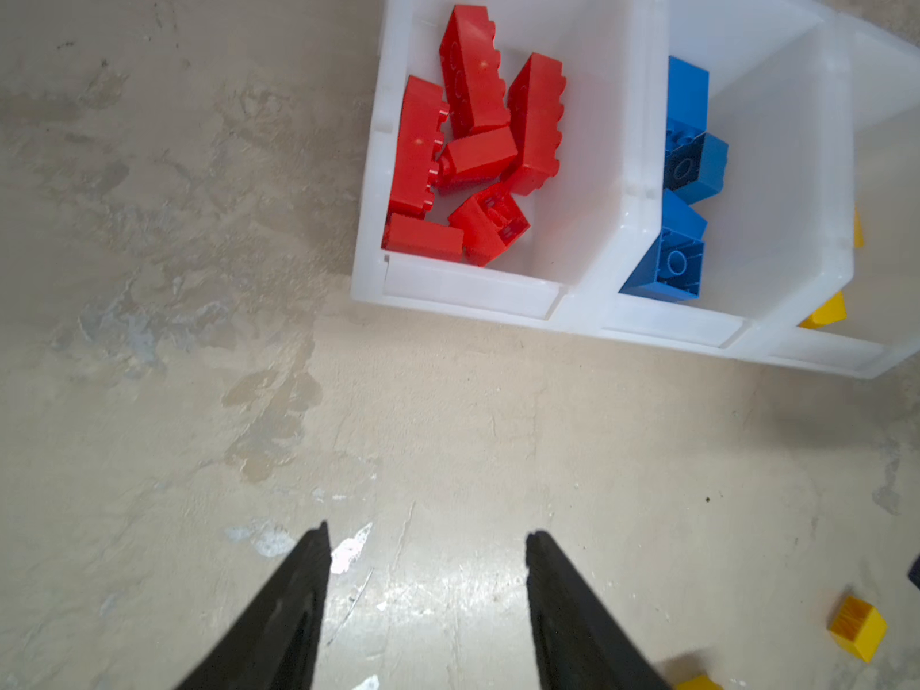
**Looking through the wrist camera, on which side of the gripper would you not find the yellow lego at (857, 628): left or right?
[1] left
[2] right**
1

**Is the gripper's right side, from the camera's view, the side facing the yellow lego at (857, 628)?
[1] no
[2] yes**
2

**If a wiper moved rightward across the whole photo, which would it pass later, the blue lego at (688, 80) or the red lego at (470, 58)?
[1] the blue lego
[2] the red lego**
1

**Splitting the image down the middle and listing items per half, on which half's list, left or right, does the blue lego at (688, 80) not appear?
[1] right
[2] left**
2

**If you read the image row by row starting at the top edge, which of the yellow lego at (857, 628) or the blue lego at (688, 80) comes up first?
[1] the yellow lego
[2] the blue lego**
2

